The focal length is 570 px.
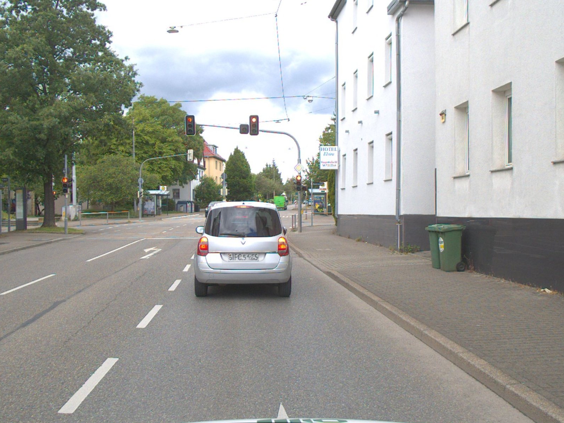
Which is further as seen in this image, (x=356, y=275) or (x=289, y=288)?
(x=356, y=275)

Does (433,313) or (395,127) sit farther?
(395,127)

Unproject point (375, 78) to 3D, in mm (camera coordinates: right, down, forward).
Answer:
(3275, -4422, 19901)

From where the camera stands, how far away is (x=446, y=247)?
39.4ft

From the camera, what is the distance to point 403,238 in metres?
16.8

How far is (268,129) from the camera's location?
31.0 m

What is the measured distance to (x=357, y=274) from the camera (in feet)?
39.1

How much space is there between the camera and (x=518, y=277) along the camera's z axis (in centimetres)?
1014

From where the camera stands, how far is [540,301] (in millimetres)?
8214

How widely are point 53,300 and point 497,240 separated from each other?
26.2ft

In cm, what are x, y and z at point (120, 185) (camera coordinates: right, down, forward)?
(-1635, -248, 5734)

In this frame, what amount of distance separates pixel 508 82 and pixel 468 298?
13.5ft

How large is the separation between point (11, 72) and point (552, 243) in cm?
2914

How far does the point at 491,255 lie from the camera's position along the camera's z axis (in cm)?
1114

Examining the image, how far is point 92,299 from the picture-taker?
9248 millimetres

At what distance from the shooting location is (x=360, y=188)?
21956 millimetres

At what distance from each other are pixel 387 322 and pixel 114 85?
31.1m

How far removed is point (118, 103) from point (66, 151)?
4.38 meters

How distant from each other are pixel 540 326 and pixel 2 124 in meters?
30.5

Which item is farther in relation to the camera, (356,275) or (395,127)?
(395,127)

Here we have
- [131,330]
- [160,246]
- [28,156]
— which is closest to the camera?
[131,330]

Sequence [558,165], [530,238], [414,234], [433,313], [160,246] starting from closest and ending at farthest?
[433,313]
[558,165]
[530,238]
[414,234]
[160,246]

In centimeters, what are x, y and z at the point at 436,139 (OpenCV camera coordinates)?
(373, -166, 1377)
